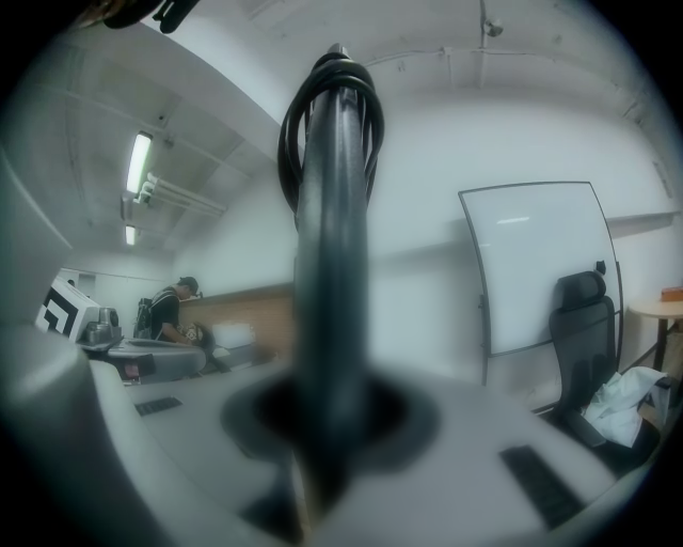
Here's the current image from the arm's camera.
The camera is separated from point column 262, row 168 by 1.92 metres.
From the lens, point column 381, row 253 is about 1.06 metres away.
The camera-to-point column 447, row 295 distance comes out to 0.99 metres.
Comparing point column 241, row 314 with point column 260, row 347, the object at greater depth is point column 241, row 314.
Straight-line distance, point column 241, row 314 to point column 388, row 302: 1.91 metres.
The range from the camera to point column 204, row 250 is 2.47 metres.
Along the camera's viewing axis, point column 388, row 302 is 1.16 metres out.
